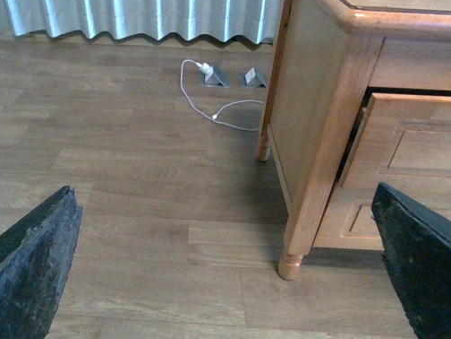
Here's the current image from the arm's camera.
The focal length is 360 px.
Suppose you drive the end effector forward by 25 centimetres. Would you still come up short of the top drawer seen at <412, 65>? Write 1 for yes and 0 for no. 1
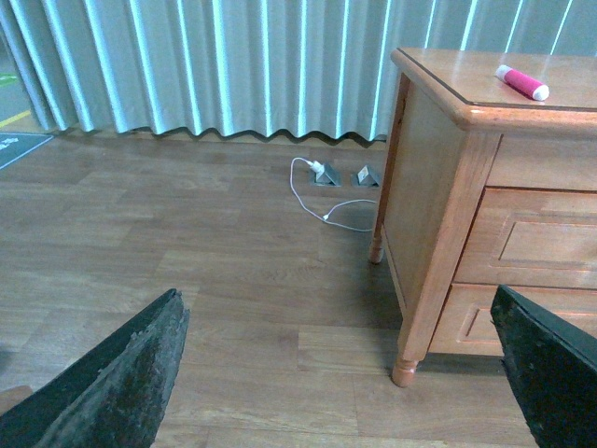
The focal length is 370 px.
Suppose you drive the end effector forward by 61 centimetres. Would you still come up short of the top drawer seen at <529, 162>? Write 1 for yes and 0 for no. 0
